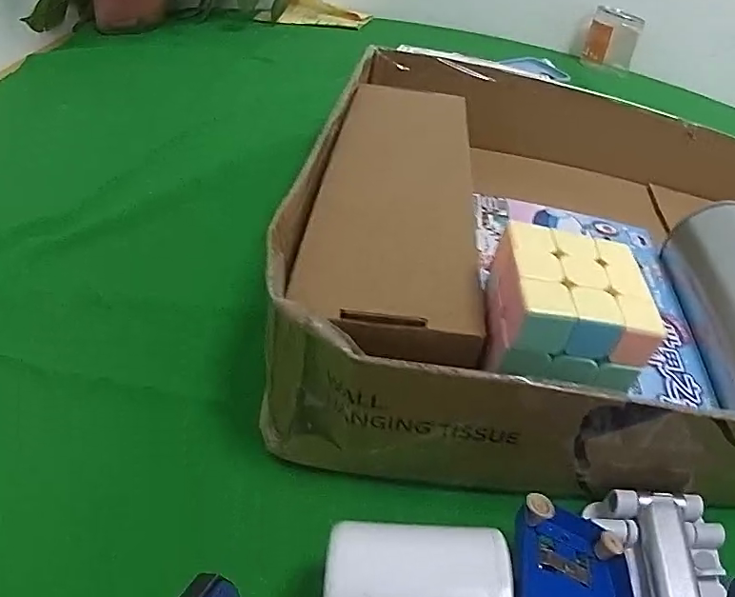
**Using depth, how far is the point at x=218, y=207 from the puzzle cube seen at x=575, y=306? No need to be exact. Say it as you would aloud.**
two hundred eighty-seven millimetres

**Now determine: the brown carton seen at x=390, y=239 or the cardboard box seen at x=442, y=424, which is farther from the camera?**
the brown carton

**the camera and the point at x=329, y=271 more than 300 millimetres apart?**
no

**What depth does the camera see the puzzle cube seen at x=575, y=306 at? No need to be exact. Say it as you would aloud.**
one hundred ninety-two millimetres

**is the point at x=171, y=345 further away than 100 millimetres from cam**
yes

